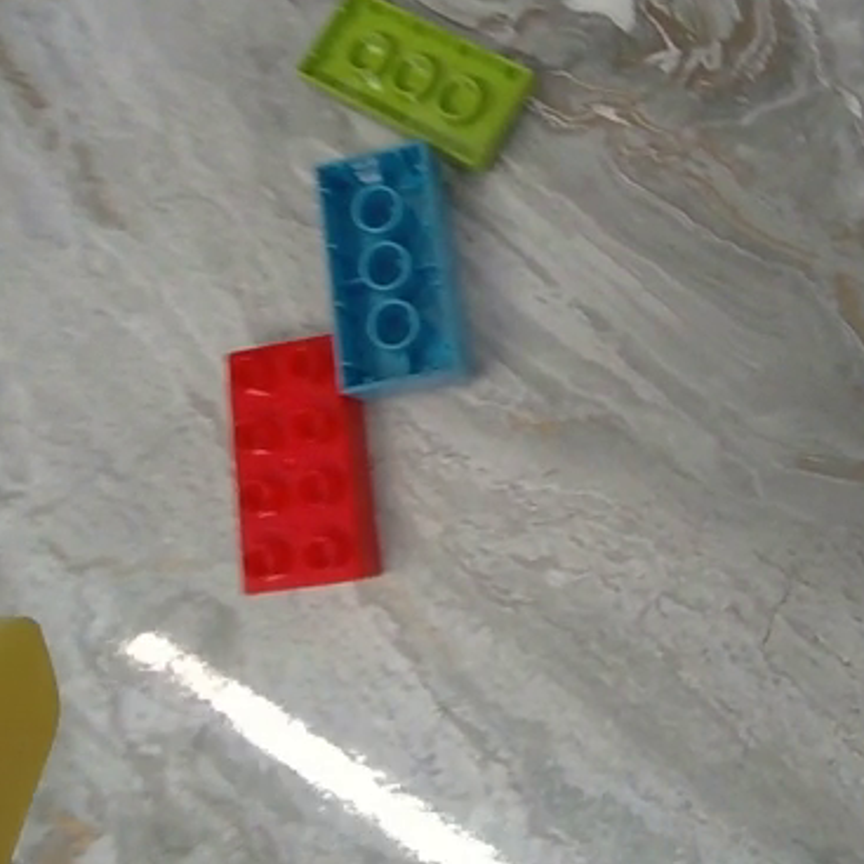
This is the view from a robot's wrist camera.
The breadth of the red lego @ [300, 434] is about 34 mm.
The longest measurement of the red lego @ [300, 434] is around 63 mm.
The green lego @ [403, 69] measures 31 mm across.
